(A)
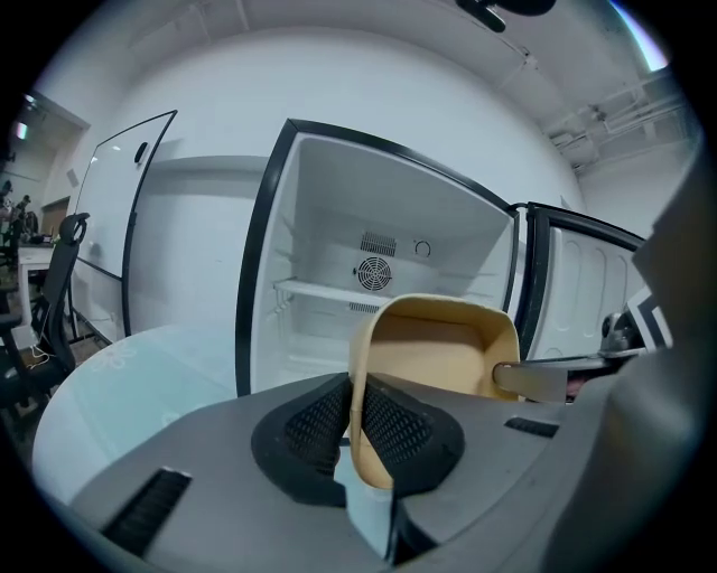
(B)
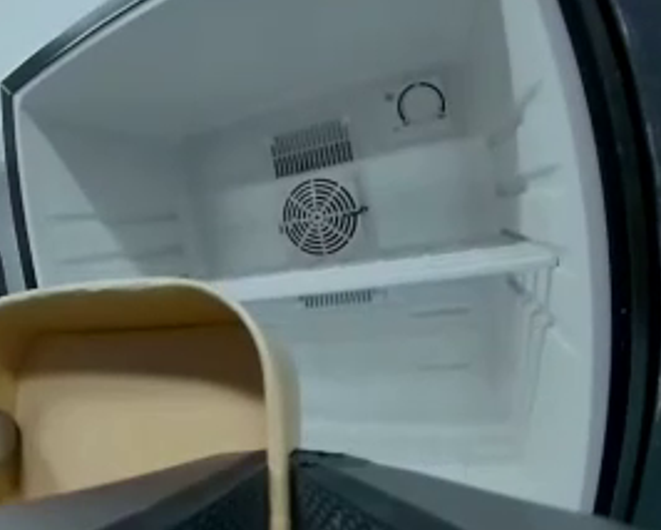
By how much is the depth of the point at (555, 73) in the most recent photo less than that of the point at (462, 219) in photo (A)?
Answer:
14.3 centimeters
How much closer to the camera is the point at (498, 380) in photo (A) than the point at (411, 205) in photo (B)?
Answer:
23.7 centimeters
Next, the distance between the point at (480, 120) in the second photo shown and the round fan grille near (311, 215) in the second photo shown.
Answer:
Around 19.1 centimeters
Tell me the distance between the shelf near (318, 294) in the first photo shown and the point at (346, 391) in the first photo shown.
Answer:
Around 14.7 centimeters
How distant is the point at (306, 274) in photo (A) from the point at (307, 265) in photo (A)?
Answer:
Around 2.1 centimeters
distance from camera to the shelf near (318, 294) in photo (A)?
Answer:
Around 22.5 centimeters
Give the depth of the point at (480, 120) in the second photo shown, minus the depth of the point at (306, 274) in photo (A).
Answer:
-5.9 centimeters
